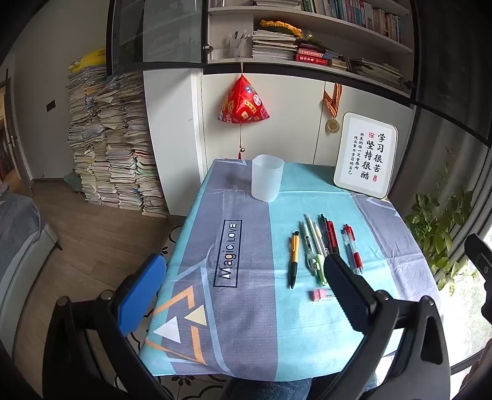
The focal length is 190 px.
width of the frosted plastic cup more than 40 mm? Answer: yep
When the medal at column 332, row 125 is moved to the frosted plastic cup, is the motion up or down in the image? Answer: down
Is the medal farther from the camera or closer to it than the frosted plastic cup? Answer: farther
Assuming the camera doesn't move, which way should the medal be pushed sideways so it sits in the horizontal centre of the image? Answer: left
